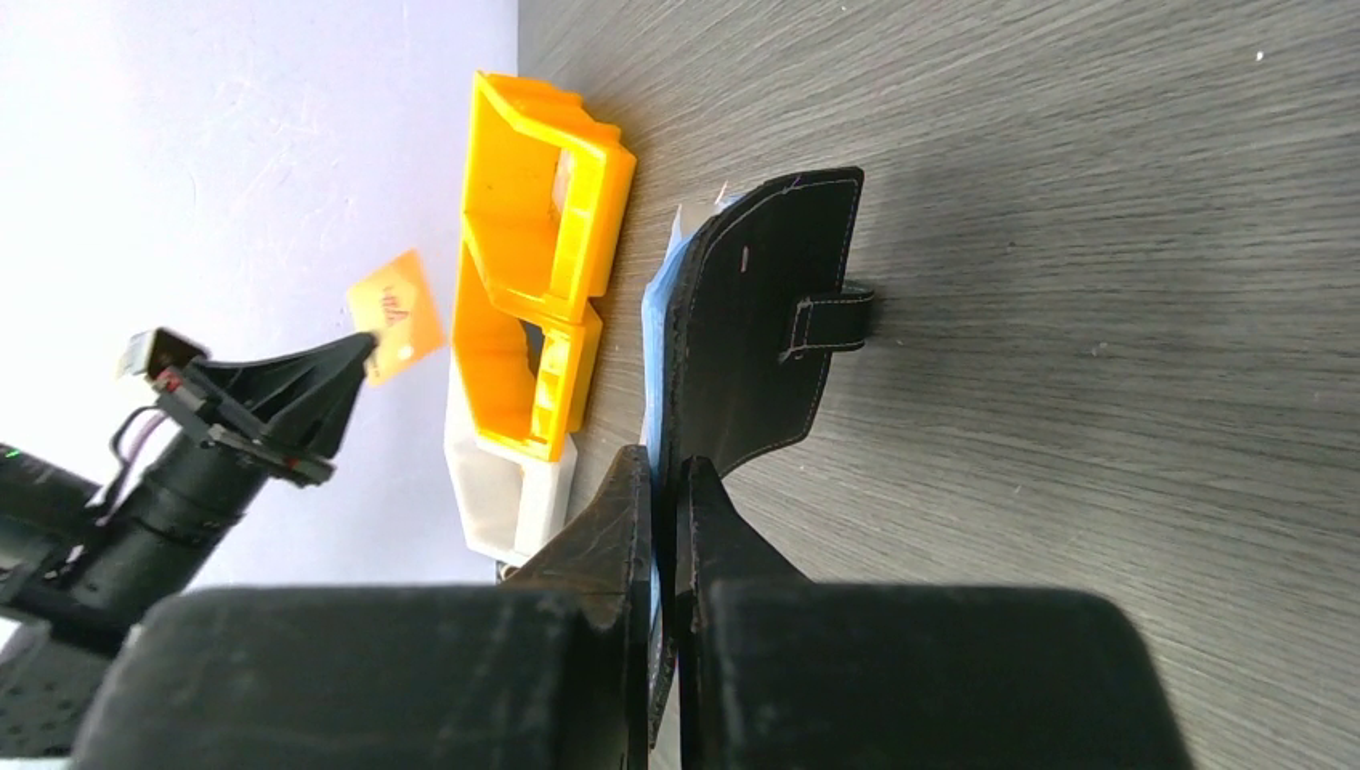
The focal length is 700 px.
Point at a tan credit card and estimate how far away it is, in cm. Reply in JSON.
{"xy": [393, 312], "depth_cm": 43.3}
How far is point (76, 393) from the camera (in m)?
0.640
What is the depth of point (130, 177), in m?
0.633
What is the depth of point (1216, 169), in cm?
15.9
